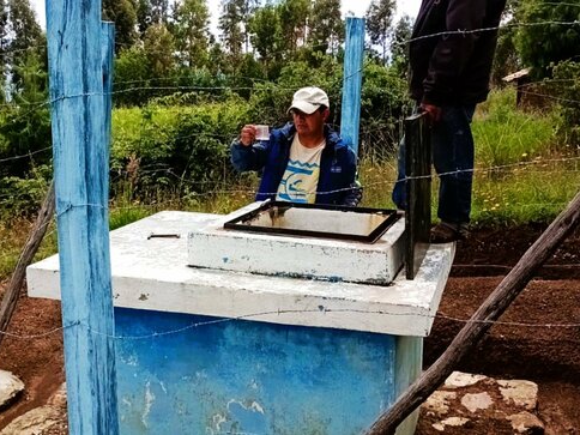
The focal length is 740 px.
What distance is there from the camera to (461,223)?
11.5 ft

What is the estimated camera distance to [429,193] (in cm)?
314

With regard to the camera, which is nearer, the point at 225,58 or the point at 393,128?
the point at 393,128

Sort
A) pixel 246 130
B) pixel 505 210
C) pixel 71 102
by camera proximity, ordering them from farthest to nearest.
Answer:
1. pixel 505 210
2. pixel 246 130
3. pixel 71 102

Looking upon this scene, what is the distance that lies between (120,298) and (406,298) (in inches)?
42.0

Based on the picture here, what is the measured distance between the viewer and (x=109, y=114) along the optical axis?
191 cm

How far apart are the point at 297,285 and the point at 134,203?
4.72 metres

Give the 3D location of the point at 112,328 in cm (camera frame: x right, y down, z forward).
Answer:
(-47, 30, 200)

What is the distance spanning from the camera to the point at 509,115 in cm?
950

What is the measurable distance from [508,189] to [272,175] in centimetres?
323

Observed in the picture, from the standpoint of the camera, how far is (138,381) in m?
2.96

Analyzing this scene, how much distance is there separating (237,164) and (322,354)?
1.45 m

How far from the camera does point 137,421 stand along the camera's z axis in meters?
3.01

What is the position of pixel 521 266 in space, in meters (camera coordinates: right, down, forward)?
(0.63, 0.13, 2.00)

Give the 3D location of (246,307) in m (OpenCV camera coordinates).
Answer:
(-0.15, 0.32, 2.64)

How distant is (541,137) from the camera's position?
27.2 ft

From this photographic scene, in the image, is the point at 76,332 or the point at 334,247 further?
the point at 334,247

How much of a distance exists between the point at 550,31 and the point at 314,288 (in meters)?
8.35

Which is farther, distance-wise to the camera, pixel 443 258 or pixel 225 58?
pixel 225 58

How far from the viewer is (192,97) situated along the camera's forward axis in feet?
44.0

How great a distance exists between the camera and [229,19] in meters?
18.3

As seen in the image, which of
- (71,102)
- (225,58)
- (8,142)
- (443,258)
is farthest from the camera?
(225,58)

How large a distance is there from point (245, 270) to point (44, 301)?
2608 mm
